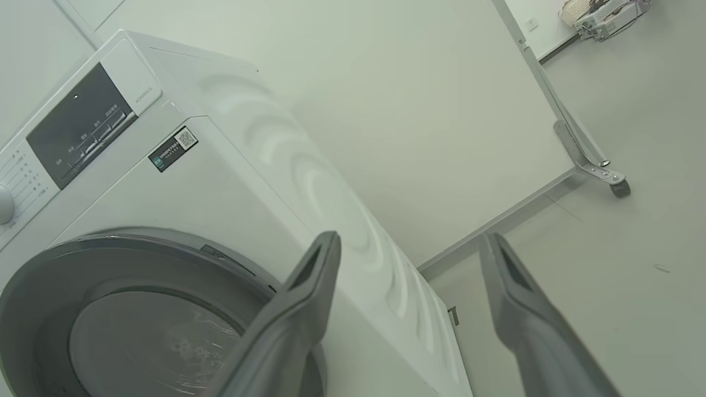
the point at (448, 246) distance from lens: 43.2 inches
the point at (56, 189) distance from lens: 19.0 inches
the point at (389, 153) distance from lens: 40.4 inches
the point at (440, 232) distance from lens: 42.7 inches
